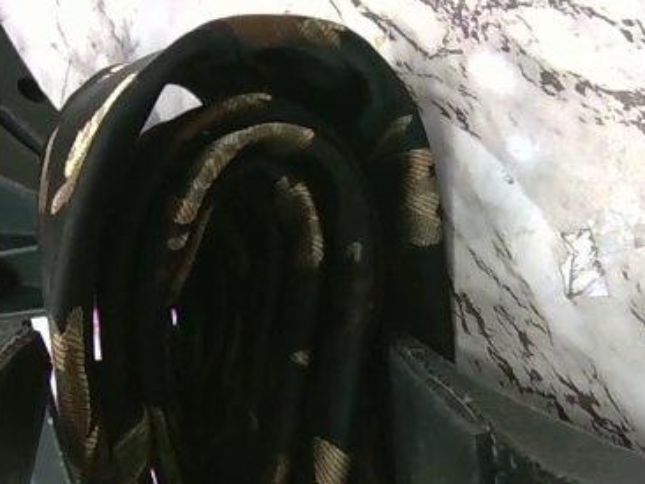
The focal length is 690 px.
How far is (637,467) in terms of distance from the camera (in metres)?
0.076

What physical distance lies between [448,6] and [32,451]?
0.120 meters

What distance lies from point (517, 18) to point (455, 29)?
14mm

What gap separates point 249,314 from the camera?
5.30 inches

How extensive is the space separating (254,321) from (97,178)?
0.139 feet

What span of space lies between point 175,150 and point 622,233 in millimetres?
74

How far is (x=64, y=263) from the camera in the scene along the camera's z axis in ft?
0.359

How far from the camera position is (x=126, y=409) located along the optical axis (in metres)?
0.117

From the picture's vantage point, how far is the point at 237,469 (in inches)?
5.09

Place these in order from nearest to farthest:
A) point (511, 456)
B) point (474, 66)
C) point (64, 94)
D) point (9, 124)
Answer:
point (511, 456), point (474, 66), point (9, 124), point (64, 94)

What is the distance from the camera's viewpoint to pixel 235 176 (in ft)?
0.405

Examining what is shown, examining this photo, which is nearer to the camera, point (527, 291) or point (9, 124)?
point (527, 291)

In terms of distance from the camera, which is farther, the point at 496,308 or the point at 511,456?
the point at 496,308

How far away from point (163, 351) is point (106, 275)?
0.68 inches

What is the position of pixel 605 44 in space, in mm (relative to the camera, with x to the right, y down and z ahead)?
(45, -32, 117)

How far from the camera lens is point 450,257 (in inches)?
5.66

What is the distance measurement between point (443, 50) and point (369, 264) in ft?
0.152

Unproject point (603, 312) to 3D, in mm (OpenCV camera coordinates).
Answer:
(46, 12, 120)

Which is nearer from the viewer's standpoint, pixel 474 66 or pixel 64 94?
pixel 474 66

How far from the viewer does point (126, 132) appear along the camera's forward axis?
0.364 feet

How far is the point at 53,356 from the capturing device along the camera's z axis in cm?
11.1

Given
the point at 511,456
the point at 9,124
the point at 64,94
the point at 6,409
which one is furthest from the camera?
the point at 64,94

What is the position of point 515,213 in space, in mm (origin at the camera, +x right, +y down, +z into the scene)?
(35, -5, 132)
